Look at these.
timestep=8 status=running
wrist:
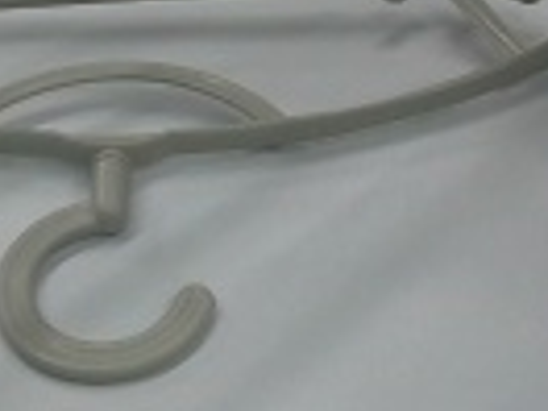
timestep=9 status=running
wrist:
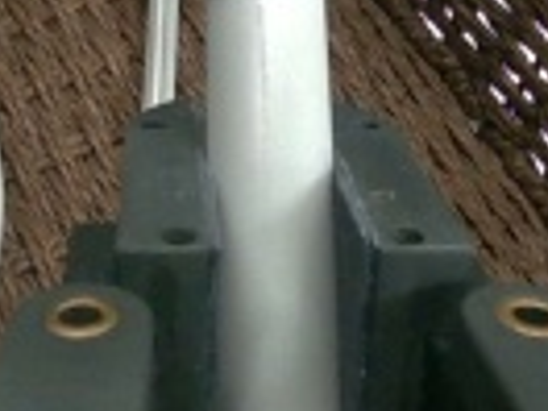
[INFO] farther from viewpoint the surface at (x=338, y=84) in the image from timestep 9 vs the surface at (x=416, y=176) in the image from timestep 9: surface at (x=338, y=84) in the image from timestep 9
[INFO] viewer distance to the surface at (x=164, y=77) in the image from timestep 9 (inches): 11
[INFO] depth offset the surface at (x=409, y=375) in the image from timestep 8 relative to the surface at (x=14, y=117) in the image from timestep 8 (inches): -3
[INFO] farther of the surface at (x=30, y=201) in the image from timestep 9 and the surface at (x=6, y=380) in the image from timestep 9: surface at (x=30, y=201) in the image from timestep 9
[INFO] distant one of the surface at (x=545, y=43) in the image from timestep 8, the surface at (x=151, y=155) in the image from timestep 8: surface at (x=545, y=43) in the image from timestep 8
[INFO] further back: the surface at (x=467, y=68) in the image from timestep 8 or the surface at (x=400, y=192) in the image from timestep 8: surface at (x=467, y=68) in the image from timestep 8
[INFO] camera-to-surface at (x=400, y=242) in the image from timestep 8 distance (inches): 11
